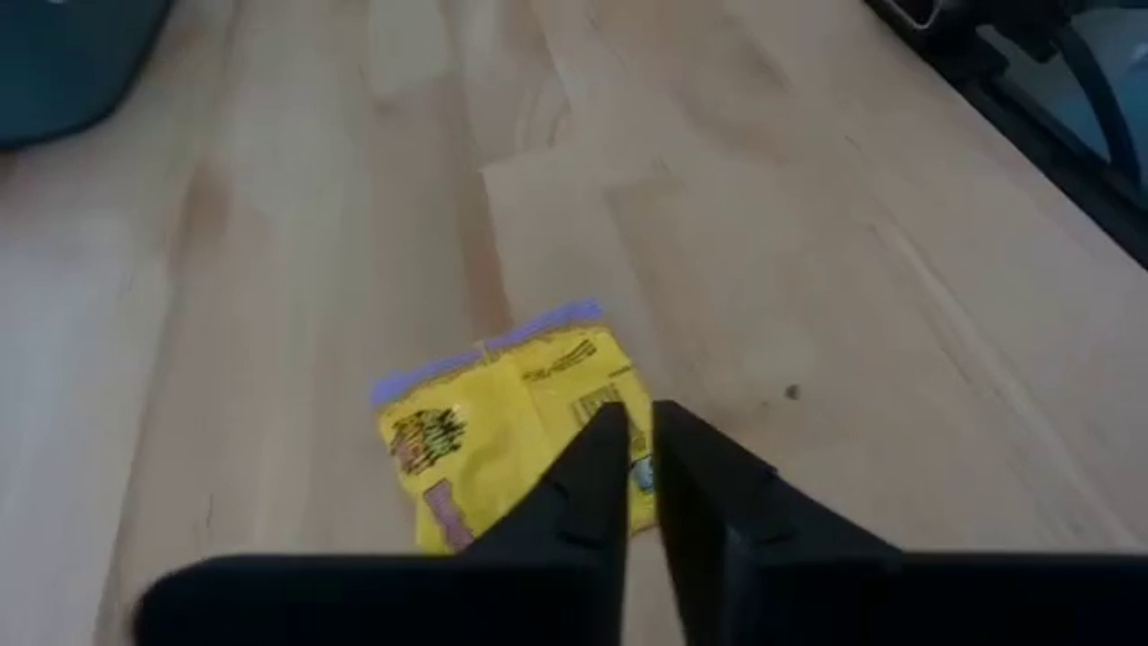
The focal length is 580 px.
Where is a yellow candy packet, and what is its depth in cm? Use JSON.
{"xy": [485, 413], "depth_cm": 17.9}
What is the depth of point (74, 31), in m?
0.298
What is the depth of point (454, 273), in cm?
22.2
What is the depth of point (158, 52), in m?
0.357
